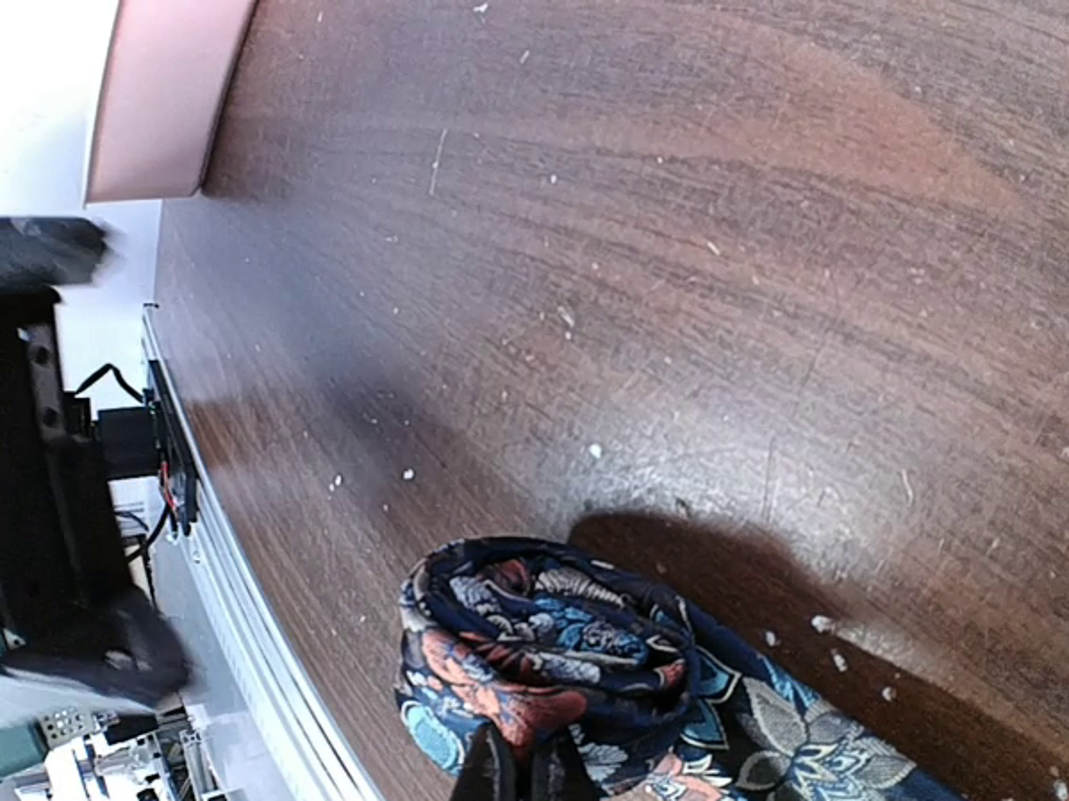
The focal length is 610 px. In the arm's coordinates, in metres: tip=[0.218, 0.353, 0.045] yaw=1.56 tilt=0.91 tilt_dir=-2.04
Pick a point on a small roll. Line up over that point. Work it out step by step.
Small roll: pixel (543, 652)
Where the gripper would land: (648, 685)
Gap right in the image ≈ 0.005 m (measured parallel to the ground, though from here the point appears left of the landing spot)
Gap up in the image ≈ 0.020 m
Image right, in the arm's axes = (cos(yaw), sin(yaw)) = (cos(1.56), sin(1.56)) = (0.011, 1.000)
Image up, in the arm's axes = (-sin(yaw), cos(yaw)) = (-1.000, 0.011)
Move = gap right × image right + gap up × image up = 0.005 × (0.011, 1.000) + 0.020 × (-1.000, 0.011) = (-0.020, 0.005) m
New position = tip + move = (0.218, 0.353) + (-0.020, 0.005) = (0.198, 0.358) m
Length of the move = √((-0.020)² + 0.005²) = 0.021 m
Lined up before moving (within 0.02 m)? 0.021 ≥ 0.02, so no
